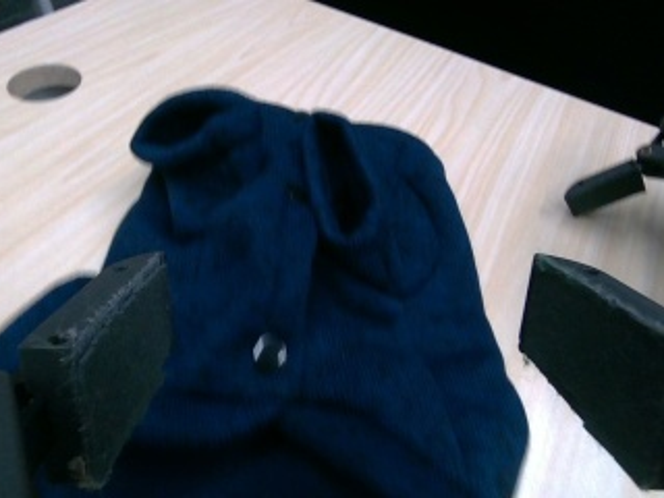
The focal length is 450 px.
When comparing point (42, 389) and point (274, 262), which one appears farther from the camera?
point (274, 262)

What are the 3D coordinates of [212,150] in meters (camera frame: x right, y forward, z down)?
(-0.062, 0.230, -0.051)

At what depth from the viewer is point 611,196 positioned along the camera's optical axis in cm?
27.8

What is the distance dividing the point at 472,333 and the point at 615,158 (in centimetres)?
21.7

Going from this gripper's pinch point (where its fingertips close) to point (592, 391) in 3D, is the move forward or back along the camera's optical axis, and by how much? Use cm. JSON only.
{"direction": "back", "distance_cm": 3.3}

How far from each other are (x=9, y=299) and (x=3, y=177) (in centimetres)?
9.0

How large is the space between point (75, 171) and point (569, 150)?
339 millimetres

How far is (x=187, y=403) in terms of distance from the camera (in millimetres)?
165

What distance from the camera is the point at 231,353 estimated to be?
17.7 centimetres

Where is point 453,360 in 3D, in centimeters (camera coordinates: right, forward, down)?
(5.3, 20.1, 4.9)

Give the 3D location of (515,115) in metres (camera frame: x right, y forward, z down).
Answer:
(0.143, 0.359, -0.105)

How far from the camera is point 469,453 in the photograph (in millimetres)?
170

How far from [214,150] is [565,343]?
0.625 feet

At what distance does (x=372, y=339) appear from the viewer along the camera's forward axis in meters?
0.198

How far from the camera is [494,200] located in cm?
29.7

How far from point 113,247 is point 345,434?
0.473 ft

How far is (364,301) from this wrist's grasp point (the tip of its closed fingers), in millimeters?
94

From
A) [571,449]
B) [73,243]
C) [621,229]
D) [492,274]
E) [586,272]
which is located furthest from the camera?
[621,229]

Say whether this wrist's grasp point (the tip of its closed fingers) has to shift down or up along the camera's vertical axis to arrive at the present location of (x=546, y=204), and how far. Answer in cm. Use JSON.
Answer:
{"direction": "up", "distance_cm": 3.7}

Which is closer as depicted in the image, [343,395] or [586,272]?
[586,272]

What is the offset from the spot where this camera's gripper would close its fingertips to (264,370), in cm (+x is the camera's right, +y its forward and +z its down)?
(-3.0, 6.3, 4.0)

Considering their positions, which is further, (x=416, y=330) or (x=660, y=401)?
(x=416, y=330)

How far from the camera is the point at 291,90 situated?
13.41 inches

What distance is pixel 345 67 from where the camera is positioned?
371 mm

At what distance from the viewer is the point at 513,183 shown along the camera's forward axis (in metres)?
0.309

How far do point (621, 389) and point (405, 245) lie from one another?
15.8cm

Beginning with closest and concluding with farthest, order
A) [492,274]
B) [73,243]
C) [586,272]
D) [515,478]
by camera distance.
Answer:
[586,272] → [515,478] → [73,243] → [492,274]
